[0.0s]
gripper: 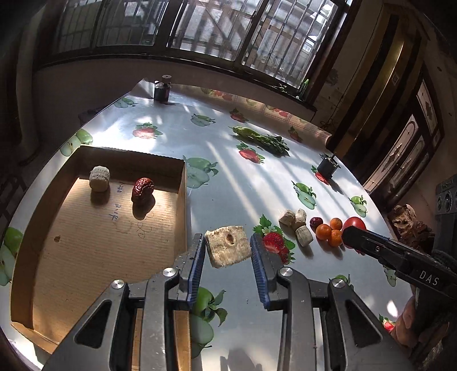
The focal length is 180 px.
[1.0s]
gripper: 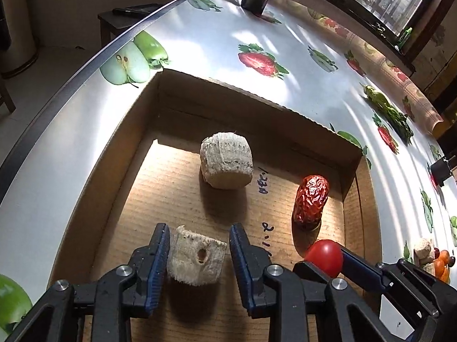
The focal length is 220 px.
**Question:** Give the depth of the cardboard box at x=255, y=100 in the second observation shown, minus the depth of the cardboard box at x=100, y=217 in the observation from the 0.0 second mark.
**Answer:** -34 mm.

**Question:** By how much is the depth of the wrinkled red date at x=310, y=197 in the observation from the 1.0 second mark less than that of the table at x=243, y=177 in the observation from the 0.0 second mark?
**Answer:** 226 mm.

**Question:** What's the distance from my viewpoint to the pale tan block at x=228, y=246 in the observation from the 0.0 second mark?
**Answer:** About 111 mm.

